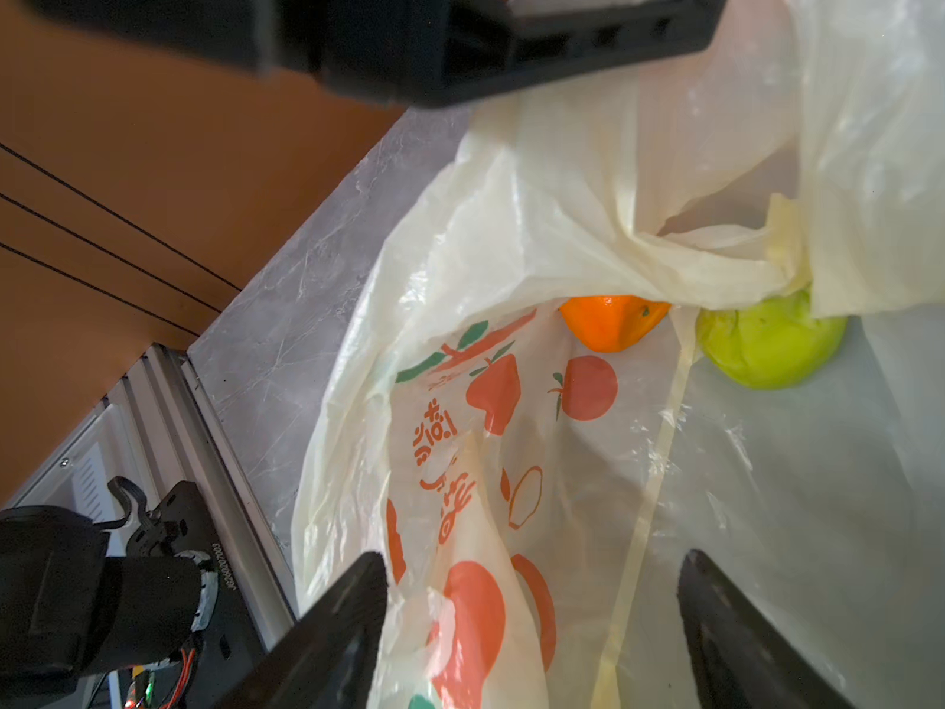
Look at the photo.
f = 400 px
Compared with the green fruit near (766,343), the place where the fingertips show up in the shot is lower.
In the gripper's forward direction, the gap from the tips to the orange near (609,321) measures 15.3 centimetres.
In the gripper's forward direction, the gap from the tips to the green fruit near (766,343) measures 13.0 centimetres.
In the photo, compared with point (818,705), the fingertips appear higher.
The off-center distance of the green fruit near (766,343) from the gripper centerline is 12.5 centimetres right.
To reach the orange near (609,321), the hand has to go right.
